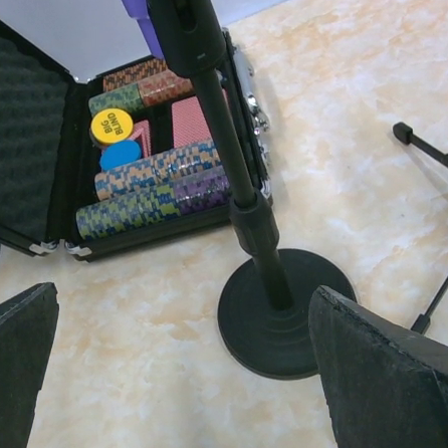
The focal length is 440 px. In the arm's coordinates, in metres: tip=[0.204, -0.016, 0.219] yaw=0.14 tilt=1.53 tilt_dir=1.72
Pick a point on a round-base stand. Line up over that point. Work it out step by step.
Round-base stand: pixel (283, 320)
Spot straight below the gripper: (281, 439)
Offset right in the image ≈ 0.016 m
Offset up in the image ≈ 0.080 m
Image right, in the arm's axes = (cos(yaw), sin(yaw)) = (cos(0.14), sin(0.14)) = (0.990, 0.140)
Image up, in the arm's axes = (-sin(yaw), cos(yaw)) = (-0.140, 0.990)
Move = offset right × image right + offset up × image up = 0.016 × (0.990, 0.140) + 0.080 × (-0.140, 0.990) = (0.005, 0.081) m
New position = tip + move = (0.204, -0.016) + (0.005, 0.081) = (0.209, 0.065) m
Length of the move = √(0.005² + 0.081²) = 0.081 m
Lined up before moving (within 0.02 m)? 0.081 ≥ 0.02, so no
